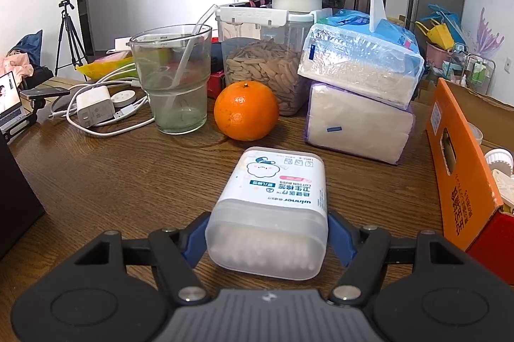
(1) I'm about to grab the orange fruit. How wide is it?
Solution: About 62 millimetres.
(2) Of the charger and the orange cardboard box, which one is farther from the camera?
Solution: The charger is deeper.
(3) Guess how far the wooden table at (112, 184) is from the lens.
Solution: 205 millimetres or so.
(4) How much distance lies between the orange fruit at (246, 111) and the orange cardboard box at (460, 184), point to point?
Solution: Estimated: 189 millimetres.
